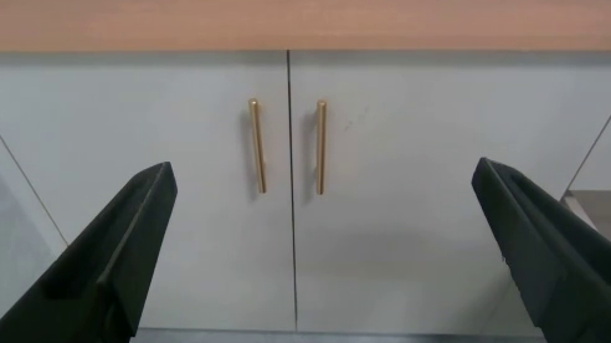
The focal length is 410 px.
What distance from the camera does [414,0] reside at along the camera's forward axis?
504 mm

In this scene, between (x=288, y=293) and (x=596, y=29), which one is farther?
(x=288, y=293)

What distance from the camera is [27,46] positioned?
1.474ft

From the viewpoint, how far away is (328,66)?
503 mm

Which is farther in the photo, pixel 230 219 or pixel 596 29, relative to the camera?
pixel 230 219

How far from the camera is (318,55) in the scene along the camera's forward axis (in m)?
0.492

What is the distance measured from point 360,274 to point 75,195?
0.530m

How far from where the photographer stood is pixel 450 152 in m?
0.578

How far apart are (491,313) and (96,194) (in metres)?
0.800

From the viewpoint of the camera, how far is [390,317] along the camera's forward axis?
0.891m

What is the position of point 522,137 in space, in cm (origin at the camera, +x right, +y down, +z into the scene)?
(29.1, -4.6, 55.1)

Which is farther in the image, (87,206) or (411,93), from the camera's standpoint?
(87,206)

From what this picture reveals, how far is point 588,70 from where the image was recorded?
0.478 m

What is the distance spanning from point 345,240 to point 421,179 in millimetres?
182

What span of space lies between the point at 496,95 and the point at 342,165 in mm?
222

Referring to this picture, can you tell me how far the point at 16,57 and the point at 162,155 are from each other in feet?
0.697

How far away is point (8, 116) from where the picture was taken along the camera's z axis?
1.844ft

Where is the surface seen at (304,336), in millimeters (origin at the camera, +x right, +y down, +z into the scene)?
(-1, 398, 962)

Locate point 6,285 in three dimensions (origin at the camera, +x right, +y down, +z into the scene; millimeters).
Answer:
(-496, 189, 649)

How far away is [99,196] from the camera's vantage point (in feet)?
2.158

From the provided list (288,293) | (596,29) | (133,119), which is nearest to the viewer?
(596,29)

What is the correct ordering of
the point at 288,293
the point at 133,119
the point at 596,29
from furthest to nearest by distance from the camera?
the point at 288,293
the point at 133,119
the point at 596,29

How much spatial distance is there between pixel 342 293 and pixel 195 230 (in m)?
0.336
